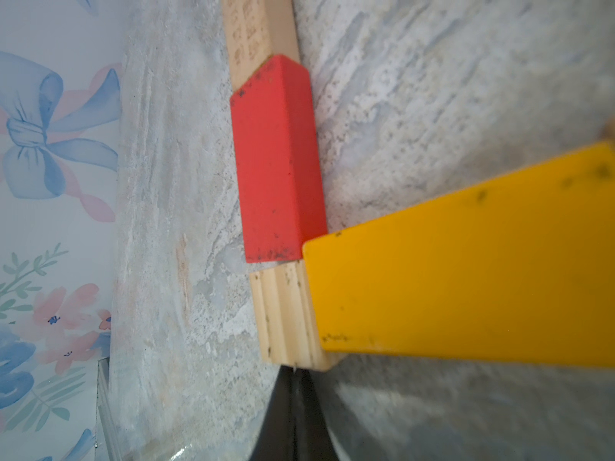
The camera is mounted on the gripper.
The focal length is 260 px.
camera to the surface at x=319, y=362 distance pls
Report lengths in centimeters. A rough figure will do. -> 7
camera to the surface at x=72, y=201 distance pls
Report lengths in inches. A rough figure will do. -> 12
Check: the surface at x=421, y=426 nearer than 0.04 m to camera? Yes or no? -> no
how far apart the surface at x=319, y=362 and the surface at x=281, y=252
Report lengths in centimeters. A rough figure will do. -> 3
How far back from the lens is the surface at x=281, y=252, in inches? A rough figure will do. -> 3
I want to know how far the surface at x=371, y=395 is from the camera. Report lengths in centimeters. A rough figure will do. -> 8
